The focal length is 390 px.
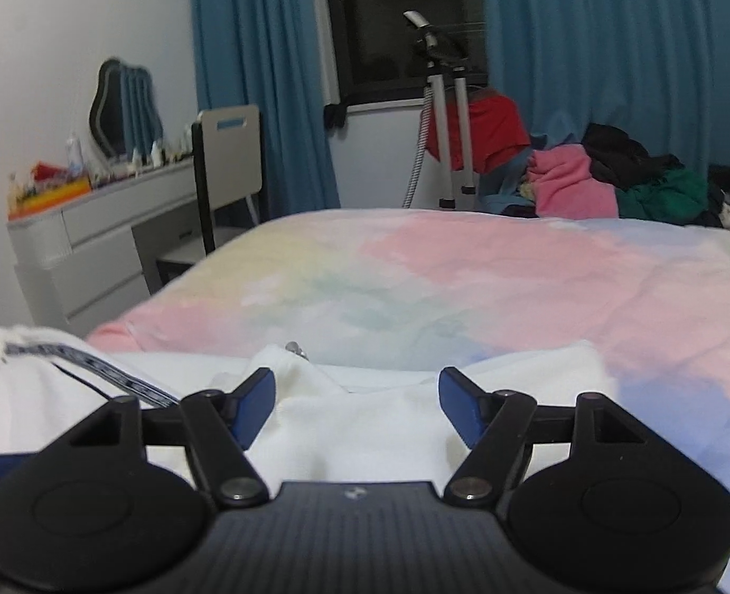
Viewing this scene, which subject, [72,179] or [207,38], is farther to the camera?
[207,38]

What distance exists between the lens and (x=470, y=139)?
1.263m

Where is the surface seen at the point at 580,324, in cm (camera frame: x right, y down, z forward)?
(21.3, 2.8, 34.9)

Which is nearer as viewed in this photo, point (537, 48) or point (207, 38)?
point (537, 48)

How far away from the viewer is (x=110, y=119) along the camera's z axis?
1.393m

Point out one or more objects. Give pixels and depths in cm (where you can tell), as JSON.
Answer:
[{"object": "grey dresser", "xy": [86, 249], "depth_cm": 106.2}, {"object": "white garment", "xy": [366, 429]}, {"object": "tripod", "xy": [440, 130], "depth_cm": 111.2}, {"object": "chair", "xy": [229, 165], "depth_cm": 137.1}]

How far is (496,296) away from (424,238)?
0.590 feet

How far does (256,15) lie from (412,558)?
222.7 cm

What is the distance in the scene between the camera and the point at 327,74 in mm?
1738

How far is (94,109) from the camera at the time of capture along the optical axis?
1298 millimetres

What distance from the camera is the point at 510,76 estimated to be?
4.371ft

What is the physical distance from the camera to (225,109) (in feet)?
4.169

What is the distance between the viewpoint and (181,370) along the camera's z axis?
309 mm

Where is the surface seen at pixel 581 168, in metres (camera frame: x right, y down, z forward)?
(0.771, -0.451, 1.198)

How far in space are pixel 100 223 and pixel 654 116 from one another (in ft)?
7.073

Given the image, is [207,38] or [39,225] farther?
[207,38]

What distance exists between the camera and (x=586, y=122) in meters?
1.302

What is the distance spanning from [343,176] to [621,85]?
4.609 ft
